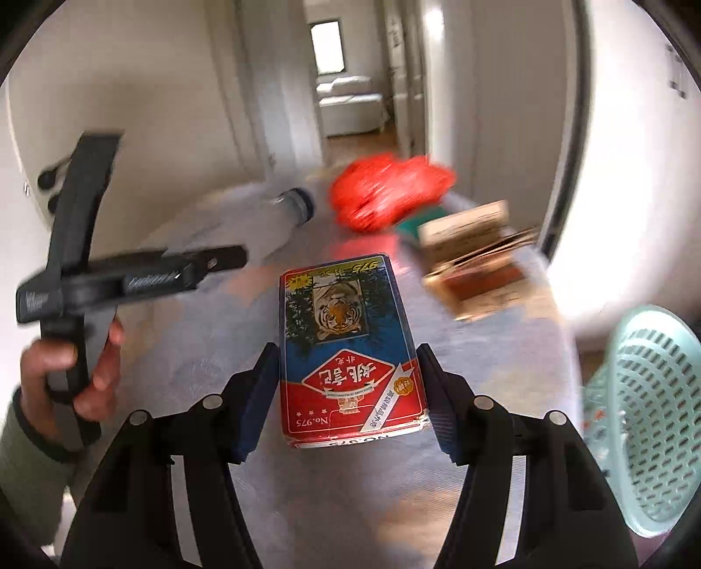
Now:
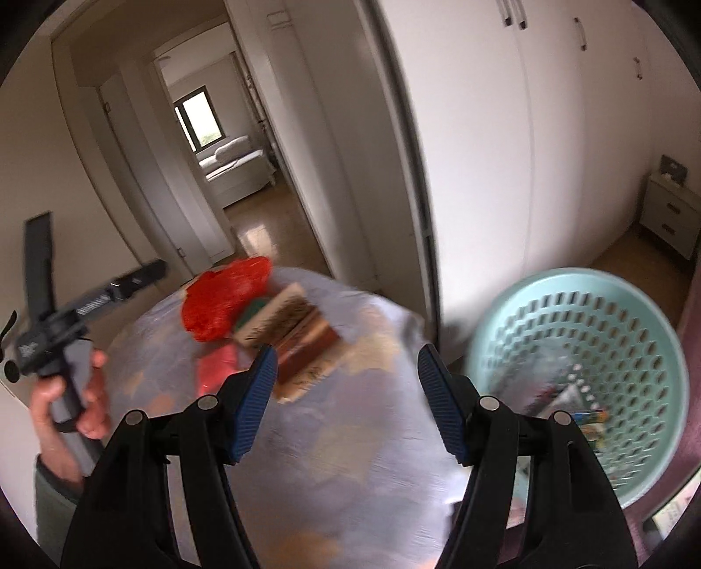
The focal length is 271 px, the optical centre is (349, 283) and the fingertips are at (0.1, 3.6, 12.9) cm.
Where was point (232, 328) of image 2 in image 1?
[393, 224]
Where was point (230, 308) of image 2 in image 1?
[400, 202]
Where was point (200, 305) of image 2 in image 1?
[361, 185]
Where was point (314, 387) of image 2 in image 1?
[494, 316]
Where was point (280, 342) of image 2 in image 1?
[464, 258]
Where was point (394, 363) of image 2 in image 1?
[564, 323]
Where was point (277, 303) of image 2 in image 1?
[474, 215]
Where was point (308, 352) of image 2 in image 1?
[492, 277]
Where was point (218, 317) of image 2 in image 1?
[382, 206]
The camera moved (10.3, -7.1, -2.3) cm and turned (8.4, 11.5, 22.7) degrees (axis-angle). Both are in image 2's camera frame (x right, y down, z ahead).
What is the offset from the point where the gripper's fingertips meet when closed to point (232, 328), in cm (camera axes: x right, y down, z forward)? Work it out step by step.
Same point in image 1: (393, 224)
Lens distortion: too large to triangulate
Estimated depth ≈ 27.8 cm
Right of the camera ≈ -13.0 cm
Down from the camera ≈ 5.0 cm
Offset = (right, down, depth) - fingertips = (-13.0, 5.0, 27.8) - (0.1, 3.6, 12.9) = (-13.1, 1.4, 14.9) cm
Between the fingers? no
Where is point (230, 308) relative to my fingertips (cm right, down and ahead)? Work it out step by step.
Same point in image 1: (400, 202)
Lens distortion: too large to triangulate
Estimated depth ≈ 27.3 cm
Right of the camera ≈ -12.9 cm
Down from the camera ≈ 2.7 cm
Offset = (right, down, depth) - fingertips = (-12.9, 2.7, 27.3) - (0.1, 3.6, 12.9) = (-13.0, -0.9, 14.4) cm
Between the fingers? no
